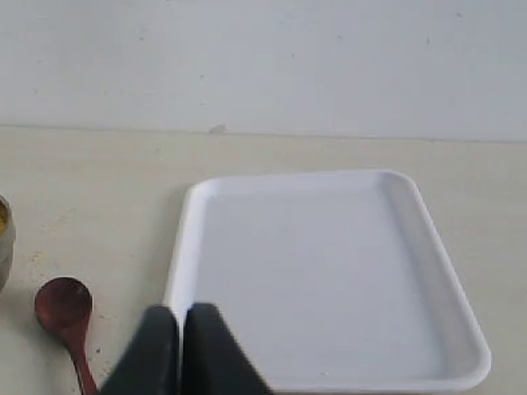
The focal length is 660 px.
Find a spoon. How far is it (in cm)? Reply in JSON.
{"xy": [63, 300], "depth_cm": 46.4}
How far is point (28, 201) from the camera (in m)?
0.627
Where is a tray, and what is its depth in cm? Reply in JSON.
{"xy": [325, 269], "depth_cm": 48.3}
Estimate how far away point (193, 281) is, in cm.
48.2
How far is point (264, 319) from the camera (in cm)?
44.1
